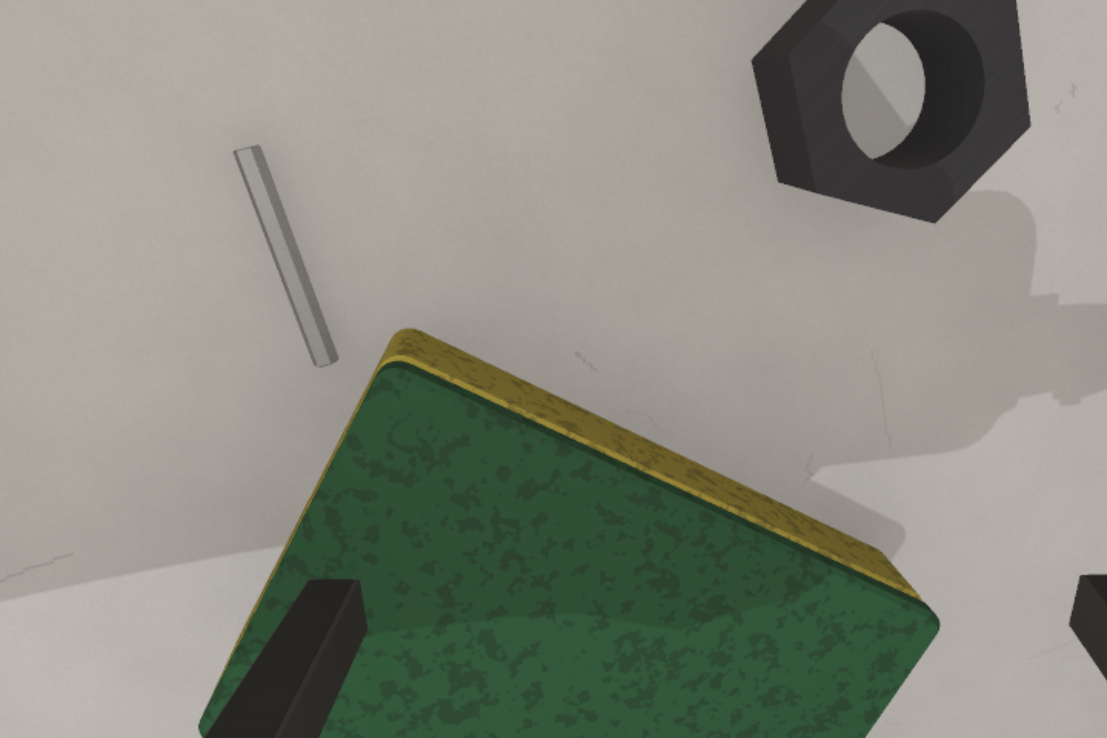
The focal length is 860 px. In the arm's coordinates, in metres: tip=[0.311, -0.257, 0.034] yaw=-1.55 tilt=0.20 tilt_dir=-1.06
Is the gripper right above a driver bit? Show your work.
Driver bit: pixel (286, 254)
Spot straight below the gripper: (690, 541)
Offset right in the picture ≈ -0.065 m
Offset up in the picture ≈ 0.048 m
Picture right, in the arm's axes = (cos(yaw), sin(yaw)) = (cos(-1.55), sin(-1.55)) = (0.021, -1.000)
Picture up, in the arm's axes = (-sin(yaw), cos(yaw)) = (1.000, 0.021)
Move = offset right · picture right + offset up · picture up = -0.065 · (0.021, -1.000) + 0.048 · (1.000, 0.021) = (0.047, 0.066) m
Target = tip + move = (0.311, -0.257) + (0.047, 0.066) = (0.358, -0.191) m
Distance to move = √(0.047² + 0.066²) = 0.081 m
Lined up (within 0.02 m)? 0.081 ≥ 0.02, so no
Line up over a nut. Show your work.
Nut: pixel (946, 125)
Spot straight below the gripper: (690, 541)
Offset right in the picture ≈ 0.049 m
Offset up in the picture ≈ 0.068 m
Picture right, in the arm's axes = (cos(yaw), sin(yaw)) = (cos(-1.55), sin(-1.55)) = (0.021, -1.000)
Picture up, in the arm's axes = (-sin(yaw), cos(yaw)) = (1.000, 0.021)
Move = offset right · picture right + offset up · picture up = 0.049 · (0.021, -1.000) + 0.068 · (1.000, 0.021) = (0.069, -0.048) m
Target = tip + move = (0.311, -0.257) + (0.069, -0.048) = (0.380, -0.305) m
Distance to move = √(0.069² + (-0.048)²) = 0.084 m
Lined up to begin with (within 0.02 m)? 0.084 ≥ 0.02, so no
